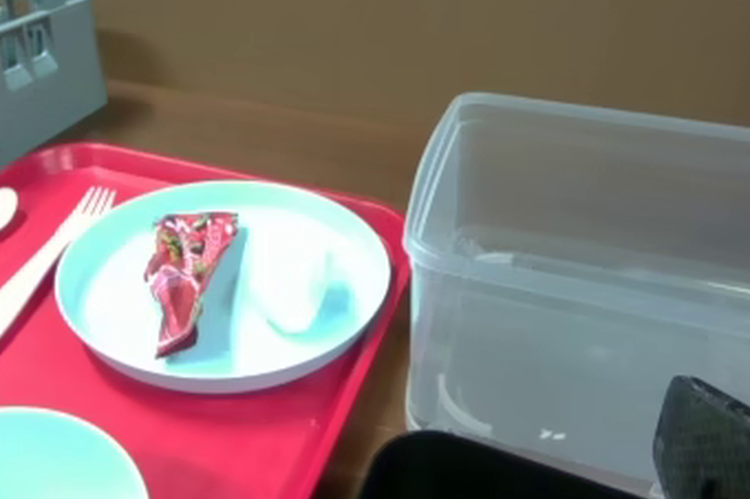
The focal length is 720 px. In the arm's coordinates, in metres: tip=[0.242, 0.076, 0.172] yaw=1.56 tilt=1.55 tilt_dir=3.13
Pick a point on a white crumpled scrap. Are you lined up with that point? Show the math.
White crumpled scrap: pixel (303, 281)
Where the gripper would land if it went straight down: below the image
Gap right in the image ≈ -0.002 m
Gap up in the image ≈ 0.257 m
Image right, in the arm's axes = (cos(yaw), sin(yaw)) = (cos(1.56), sin(1.56)) = (0.011, 1.000)
Image up, in the arm's axes = (-sin(yaw), cos(yaw)) = (-1.000, 0.011)
Move = gap right * image right + gap up * image up = -0.002 * (0.011, 1.000) + 0.257 * (-1.000, 0.011) = (-0.257, 0.001) m
New position = tip + move = (0.242, 0.076) + (-0.257, 0.001) = (-0.015, 0.077) m
Distance to move = sqrt((-0.257)^2 + 0.001^2) = 0.257 m
Lined up (within 0.02 m)? 0.257 >= 0.02, so no
